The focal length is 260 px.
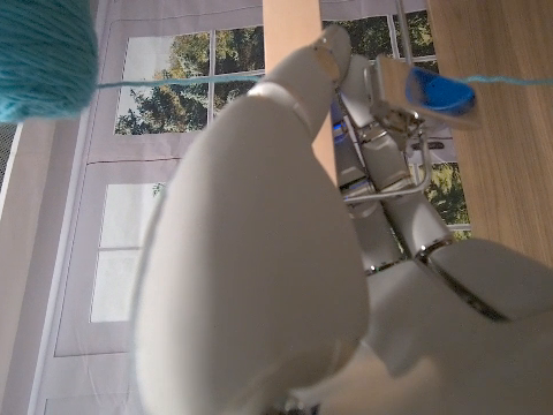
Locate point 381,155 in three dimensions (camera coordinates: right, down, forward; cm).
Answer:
(5.0, -2.3, 11.8)

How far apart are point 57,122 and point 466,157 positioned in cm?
83.1

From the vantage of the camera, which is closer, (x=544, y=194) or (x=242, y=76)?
(x=544, y=194)

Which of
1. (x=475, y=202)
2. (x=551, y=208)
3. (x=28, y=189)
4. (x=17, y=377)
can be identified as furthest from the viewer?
(x=28, y=189)

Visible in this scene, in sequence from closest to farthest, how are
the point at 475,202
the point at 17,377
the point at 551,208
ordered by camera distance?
the point at 551,208, the point at 475,202, the point at 17,377

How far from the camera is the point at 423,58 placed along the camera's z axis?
0.53 meters

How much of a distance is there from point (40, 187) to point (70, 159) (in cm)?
7.5

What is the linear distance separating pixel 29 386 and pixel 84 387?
99 millimetres

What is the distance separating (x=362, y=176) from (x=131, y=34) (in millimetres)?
733

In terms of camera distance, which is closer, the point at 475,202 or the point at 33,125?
the point at 475,202

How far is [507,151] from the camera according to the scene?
0.34 metres

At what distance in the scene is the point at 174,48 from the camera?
2.001ft

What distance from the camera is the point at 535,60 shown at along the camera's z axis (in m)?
0.29

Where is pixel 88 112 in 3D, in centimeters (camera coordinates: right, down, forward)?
(-40.4, -18.8, 59.4)

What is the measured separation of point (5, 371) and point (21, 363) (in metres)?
0.03

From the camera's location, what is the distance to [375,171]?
0.12m

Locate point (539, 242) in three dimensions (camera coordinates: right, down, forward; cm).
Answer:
(33.2, 4.1, 29.6)

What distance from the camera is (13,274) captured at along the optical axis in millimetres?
511

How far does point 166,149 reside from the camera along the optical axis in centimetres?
54.4

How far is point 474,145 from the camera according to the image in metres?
0.41

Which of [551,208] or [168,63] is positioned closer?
[551,208]

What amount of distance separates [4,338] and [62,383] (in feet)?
0.45

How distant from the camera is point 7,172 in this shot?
0.56 meters
